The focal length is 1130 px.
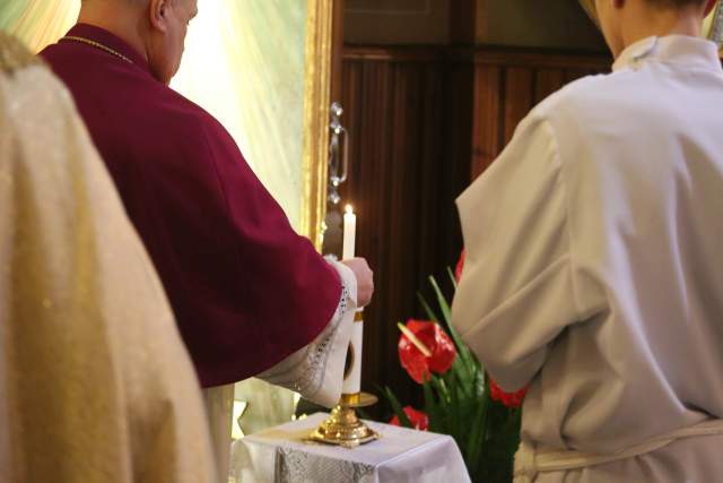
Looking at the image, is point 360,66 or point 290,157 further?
point 360,66

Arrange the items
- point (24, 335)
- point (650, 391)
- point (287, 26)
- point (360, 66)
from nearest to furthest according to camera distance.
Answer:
point (24, 335), point (650, 391), point (287, 26), point (360, 66)

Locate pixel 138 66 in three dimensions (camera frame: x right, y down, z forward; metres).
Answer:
(-0.40, -0.31, 2.00)

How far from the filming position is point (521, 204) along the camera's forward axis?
1.67 meters

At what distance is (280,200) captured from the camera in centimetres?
344

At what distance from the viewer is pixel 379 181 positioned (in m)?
4.91

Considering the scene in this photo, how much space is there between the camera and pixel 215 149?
1917mm

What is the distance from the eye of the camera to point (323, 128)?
342cm

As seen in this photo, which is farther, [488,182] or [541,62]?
[541,62]

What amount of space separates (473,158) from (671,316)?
3.14m

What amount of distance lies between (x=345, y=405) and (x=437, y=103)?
2.67 metres

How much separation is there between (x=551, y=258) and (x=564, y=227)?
49 millimetres

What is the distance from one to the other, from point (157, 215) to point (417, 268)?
10.5 feet

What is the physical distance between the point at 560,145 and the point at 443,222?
132 inches

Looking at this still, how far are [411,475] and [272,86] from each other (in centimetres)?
144

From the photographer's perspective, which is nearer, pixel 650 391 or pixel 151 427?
pixel 151 427

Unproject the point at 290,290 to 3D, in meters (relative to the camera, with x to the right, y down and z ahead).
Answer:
(-0.12, 0.08, 1.97)

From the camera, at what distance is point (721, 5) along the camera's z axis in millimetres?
4164

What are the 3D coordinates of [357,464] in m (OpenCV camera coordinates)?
(-0.01, 0.46, 2.33)

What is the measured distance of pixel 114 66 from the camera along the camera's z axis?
195 cm

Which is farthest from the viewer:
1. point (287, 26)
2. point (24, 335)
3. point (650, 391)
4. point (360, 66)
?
point (360, 66)

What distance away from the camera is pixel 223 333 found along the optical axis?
6.25 feet

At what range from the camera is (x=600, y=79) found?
5.60 feet
